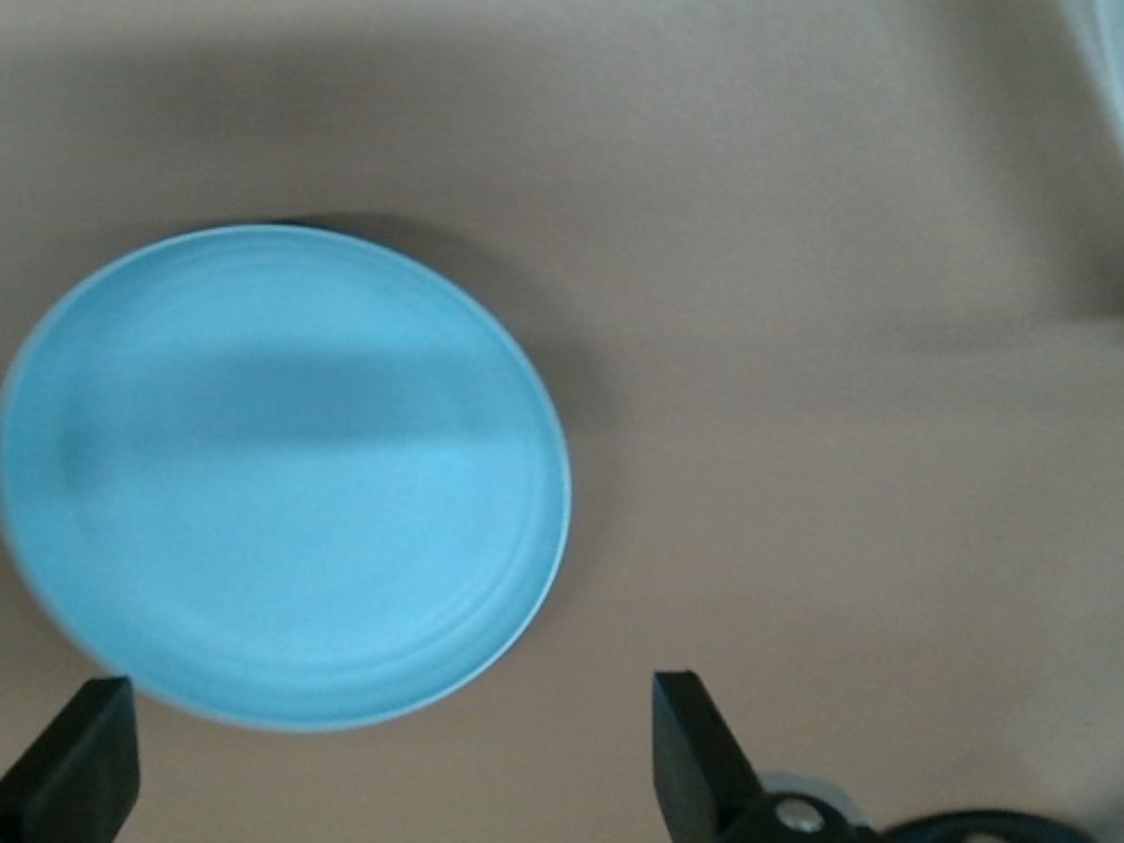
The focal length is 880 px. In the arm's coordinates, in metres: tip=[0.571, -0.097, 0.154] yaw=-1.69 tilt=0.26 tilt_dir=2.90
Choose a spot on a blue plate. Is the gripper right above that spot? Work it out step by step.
Blue plate: at (280, 469)
Spot straight below the gripper: (433, 367)
Error right in the picture ≈ -0.059 m
Error up in the picture ≈ -0.040 m
Picture right, in the arm's axes = (cos(yaw), sin(yaw)) = (cos(-1.69), sin(-1.69)) = (-0.119, -0.993)
Picture up, in the arm's axes = (-sin(yaw), cos(yaw)) = (0.993, -0.119)
Move = error right · picture right + error up · picture up = -0.059 · (-0.119, -0.993) + (-0.040) · (0.993, -0.119) = (-0.033, 0.063) m
New position = tip + move = (0.571, -0.097) + (-0.033, 0.063) = (0.538, -0.034) m
Length of the move = √((-0.033)² + 0.063²) = 0.071 m
Lined up (within 0.02 m)? 0.071 ≥ 0.02, so no
